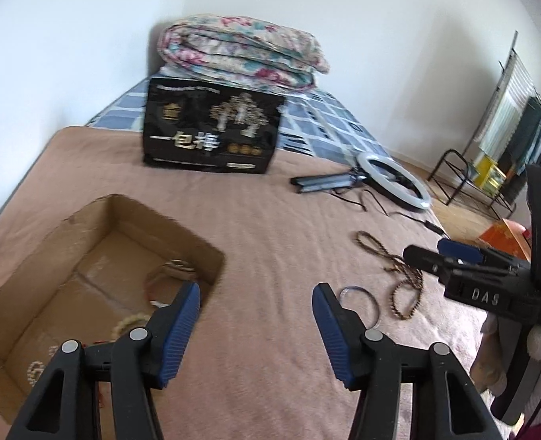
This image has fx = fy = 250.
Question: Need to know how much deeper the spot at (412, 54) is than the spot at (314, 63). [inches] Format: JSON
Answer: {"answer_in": 13.5}

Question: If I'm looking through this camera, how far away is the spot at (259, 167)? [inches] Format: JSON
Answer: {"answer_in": 17.5}

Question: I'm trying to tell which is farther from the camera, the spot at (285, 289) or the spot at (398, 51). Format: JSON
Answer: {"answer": "spot at (398, 51)"}

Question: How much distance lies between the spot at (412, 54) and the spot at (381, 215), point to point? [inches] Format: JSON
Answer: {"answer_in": 63.1}

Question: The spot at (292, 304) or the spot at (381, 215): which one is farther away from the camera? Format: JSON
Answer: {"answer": "spot at (381, 215)"}

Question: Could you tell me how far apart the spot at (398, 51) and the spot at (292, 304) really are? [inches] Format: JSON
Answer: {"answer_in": 71.3}

